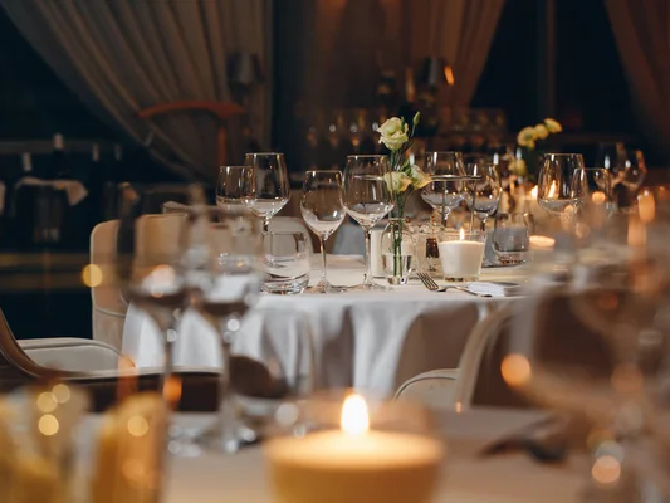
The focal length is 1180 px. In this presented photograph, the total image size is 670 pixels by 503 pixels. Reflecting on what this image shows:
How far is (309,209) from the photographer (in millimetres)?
2633

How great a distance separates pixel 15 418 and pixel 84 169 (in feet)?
23.0

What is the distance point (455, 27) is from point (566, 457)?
7733 mm

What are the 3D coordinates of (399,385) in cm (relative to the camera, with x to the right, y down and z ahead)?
(13, 28, 248)

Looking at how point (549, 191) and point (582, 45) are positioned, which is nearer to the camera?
point (549, 191)

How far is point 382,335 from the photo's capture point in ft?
7.88

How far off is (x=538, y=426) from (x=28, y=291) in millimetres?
5816

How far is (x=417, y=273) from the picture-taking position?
9.32ft

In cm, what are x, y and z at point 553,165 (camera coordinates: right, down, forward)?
(57, -22, 305)

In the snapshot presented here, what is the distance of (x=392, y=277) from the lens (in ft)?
8.77

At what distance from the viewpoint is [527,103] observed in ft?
28.8

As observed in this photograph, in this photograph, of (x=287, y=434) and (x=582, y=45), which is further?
(x=582, y=45)

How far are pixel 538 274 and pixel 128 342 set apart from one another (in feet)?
7.20

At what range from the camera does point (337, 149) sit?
315 inches

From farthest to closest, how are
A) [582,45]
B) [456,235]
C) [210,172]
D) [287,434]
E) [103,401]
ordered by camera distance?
[582,45] > [210,172] > [456,235] > [103,401] > [287,434]

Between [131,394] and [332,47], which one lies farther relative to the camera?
[332,47]

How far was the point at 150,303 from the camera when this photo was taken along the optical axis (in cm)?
102

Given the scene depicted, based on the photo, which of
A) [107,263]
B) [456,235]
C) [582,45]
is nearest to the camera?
[107,263]

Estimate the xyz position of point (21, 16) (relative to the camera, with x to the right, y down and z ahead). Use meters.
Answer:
(-1.92, -1.44, 7.22)

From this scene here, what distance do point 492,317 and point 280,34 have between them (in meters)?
6.65

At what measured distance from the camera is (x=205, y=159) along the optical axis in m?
7.60

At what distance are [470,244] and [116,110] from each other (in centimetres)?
506

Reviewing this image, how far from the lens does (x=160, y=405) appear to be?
702mm
